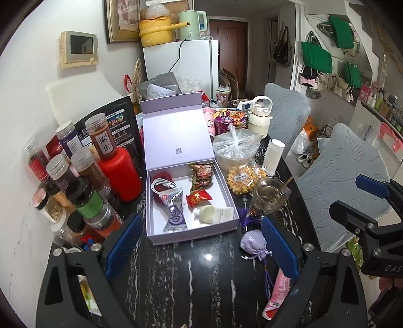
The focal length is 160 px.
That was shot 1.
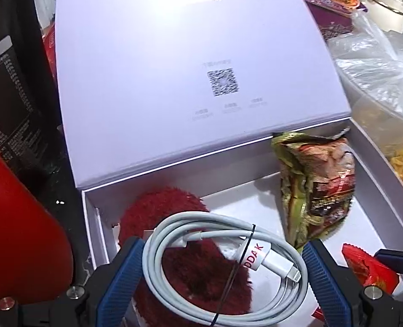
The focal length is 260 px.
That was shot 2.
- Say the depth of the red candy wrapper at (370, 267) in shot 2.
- About 13.4cm
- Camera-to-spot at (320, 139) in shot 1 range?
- About 144.3cm
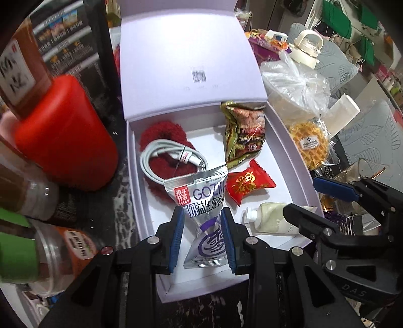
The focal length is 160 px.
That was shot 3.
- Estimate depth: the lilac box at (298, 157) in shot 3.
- About 19.3cm
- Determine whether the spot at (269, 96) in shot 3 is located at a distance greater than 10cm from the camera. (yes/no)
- Yes
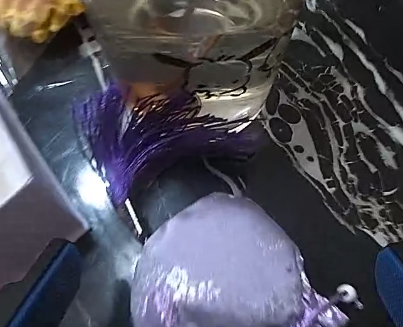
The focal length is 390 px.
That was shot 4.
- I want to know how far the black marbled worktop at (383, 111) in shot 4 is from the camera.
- About 18.6cm
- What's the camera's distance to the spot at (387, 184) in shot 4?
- About 17.1cm
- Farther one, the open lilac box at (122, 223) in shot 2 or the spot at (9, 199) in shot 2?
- The open lilac box at (122, 223) in shot 2
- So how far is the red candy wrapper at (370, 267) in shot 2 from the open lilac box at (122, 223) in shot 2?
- About 16.4cm
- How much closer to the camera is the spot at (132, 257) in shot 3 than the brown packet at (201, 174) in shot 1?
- 40.5cm
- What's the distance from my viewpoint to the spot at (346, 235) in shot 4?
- About 16.2cm
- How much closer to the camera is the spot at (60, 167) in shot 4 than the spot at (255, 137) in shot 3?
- 3.5cm
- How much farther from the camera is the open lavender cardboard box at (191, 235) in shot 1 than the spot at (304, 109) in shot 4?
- 16.3cm
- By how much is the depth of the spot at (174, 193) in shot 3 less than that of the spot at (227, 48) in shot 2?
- 2.4cm
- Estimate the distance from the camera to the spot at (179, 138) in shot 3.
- About 19.0cm
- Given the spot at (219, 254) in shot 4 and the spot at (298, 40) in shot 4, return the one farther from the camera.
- The spot at (298, 40) in shot 4
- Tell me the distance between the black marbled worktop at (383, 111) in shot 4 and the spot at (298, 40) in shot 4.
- About 6.2cm
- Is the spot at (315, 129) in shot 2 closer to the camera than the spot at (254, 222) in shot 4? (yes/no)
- No
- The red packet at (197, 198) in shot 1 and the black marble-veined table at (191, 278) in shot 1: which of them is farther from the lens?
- The red packet
